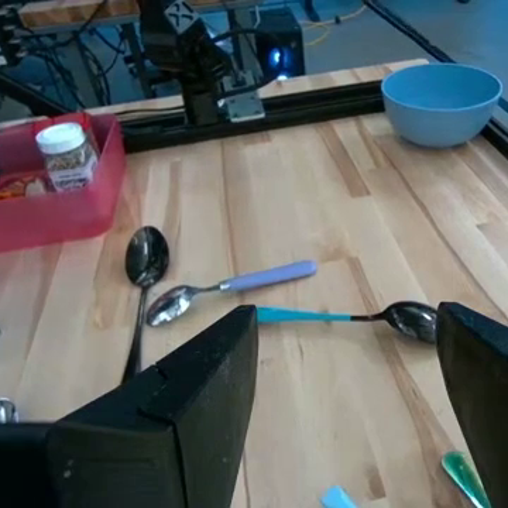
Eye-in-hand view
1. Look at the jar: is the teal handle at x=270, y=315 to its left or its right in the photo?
right
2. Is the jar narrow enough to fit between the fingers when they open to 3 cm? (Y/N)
N
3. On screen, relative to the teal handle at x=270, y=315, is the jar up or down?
up
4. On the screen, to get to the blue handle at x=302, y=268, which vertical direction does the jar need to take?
down
